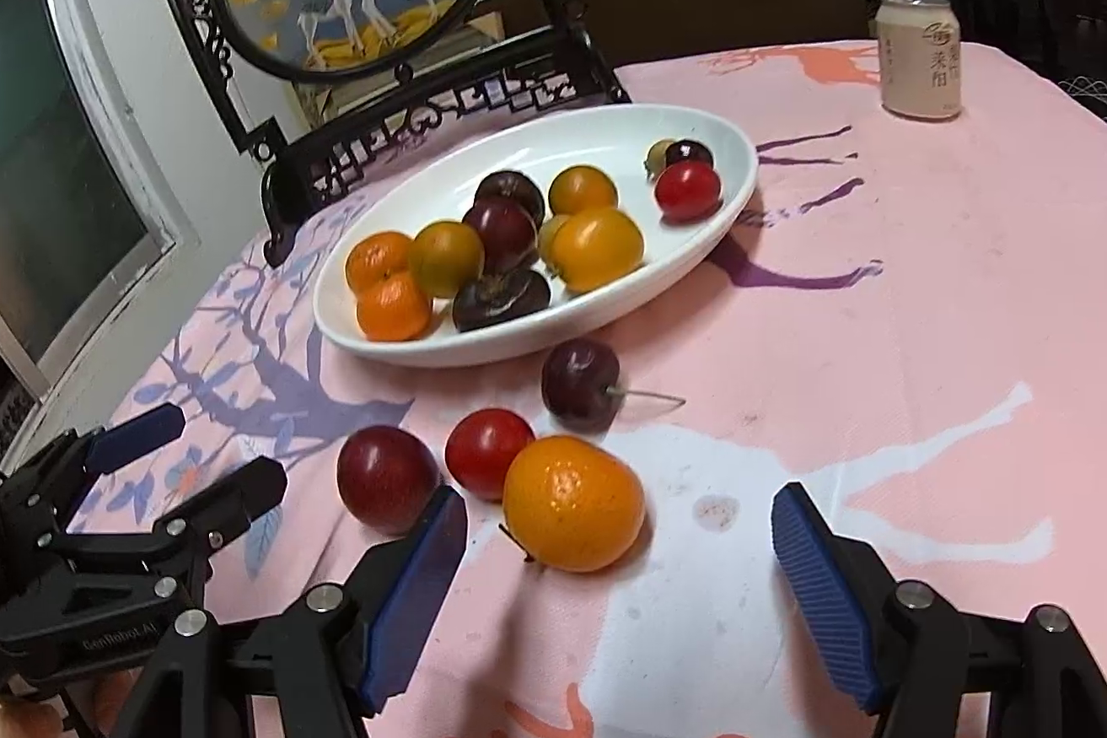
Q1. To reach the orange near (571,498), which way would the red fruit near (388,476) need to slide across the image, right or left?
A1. Right

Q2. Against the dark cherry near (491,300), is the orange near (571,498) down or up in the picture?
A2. Down

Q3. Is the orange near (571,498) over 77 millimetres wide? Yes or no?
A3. No

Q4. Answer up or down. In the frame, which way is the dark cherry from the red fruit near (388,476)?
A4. Up

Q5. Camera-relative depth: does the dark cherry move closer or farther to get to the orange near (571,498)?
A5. Closer

